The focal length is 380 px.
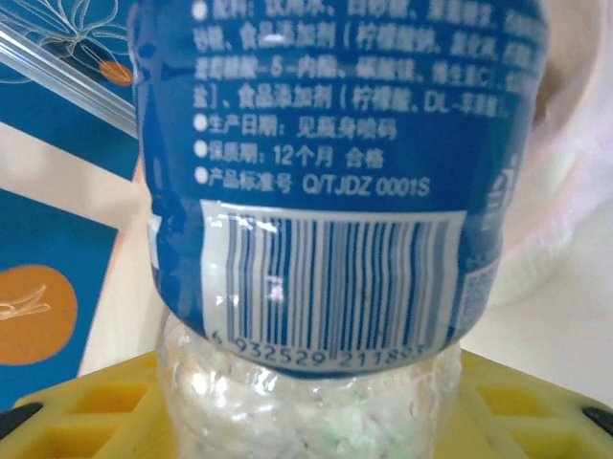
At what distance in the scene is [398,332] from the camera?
0.198 ft

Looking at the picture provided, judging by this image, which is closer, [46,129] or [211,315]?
[211,315]

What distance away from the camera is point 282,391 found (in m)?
0.062

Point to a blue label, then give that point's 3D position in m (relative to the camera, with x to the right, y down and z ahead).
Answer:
(335,191), at (0.005, -0.005, 0.055)

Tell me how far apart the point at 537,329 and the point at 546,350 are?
0.074 feet

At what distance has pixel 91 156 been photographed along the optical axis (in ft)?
2.410

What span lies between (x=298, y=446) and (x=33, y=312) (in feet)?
2.386

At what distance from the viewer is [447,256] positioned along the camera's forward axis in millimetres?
61

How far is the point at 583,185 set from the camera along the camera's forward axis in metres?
0.184

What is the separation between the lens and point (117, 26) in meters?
0.590

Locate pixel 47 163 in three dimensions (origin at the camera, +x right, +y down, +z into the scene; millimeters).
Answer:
(-461, -119, 668)

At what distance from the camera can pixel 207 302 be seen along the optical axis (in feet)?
0.199

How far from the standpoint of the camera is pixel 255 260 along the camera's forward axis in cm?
5.7

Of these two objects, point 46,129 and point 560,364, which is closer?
point 560,364

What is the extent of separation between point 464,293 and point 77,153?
0.811 meters

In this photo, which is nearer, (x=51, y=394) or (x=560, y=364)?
(x=51, y=394)

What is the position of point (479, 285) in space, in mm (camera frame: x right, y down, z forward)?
(31, 10, 66)

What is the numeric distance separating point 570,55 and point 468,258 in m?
0.250
